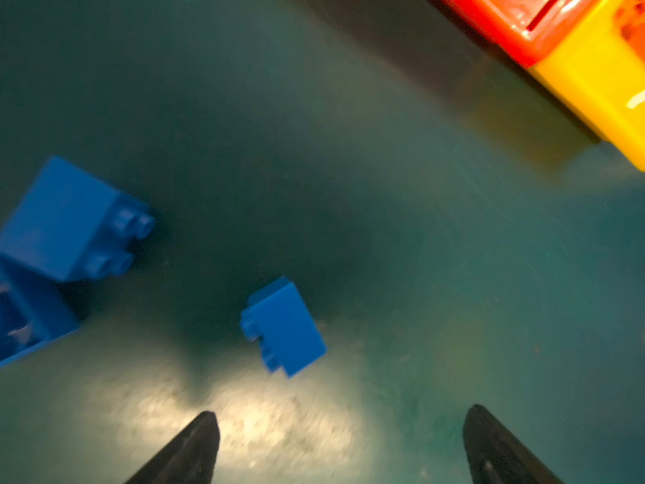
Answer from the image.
Operator: How far is the mat at (x=416, y=251) from the spot at pixel (x=336, y=412) in centimetres? Digits only.
Robot: 10
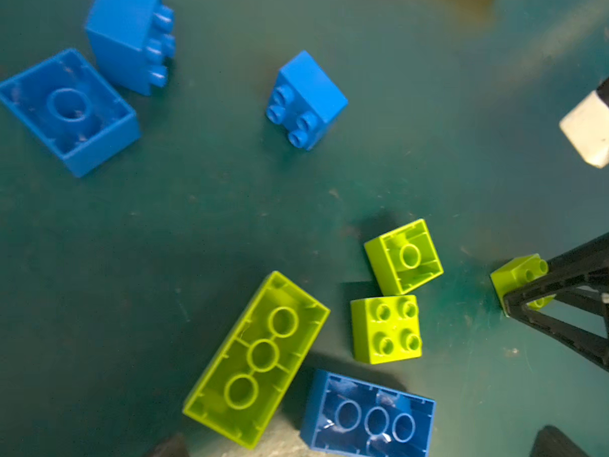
Operator: How far is the loose bricks at (x=381, y=328) from the spot at pixel (x=106, y=356) in centimetres? Digits only.
Robot: 12
